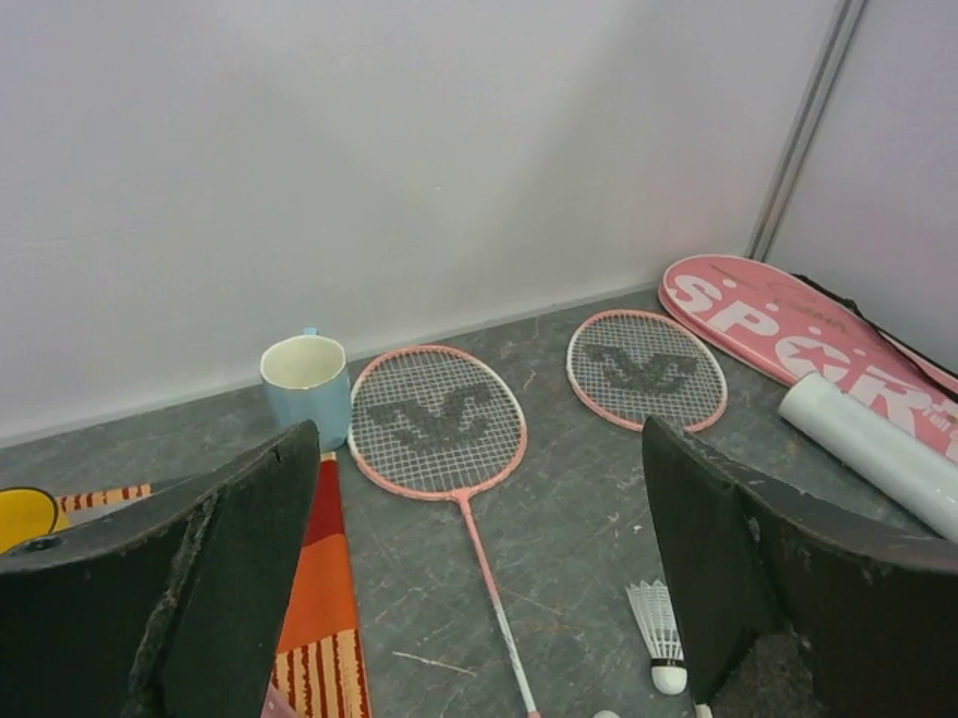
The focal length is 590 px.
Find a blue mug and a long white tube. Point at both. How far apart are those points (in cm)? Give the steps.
Blue mug: at (304, 373), depth ~ 60.2 cm
Long white tube: at (859, 437), depth ~ 61.1 cm
Gap across the image ~ 58.4 cm
Depth gap = 61.1 - 60.2 = 0.9 cm
Straight-line distance = sqrt(gap across the image**2 + depth gap**2) = sqrt(58.4**2 + 0.9**2) = 58.4 cm
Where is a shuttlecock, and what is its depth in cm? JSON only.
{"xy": [650, 602], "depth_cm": 50.5}
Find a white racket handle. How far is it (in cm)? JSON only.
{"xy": [464, 504], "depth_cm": 57.3}
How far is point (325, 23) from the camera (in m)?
0.534
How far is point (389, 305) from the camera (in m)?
0.758
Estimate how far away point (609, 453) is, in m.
0.646
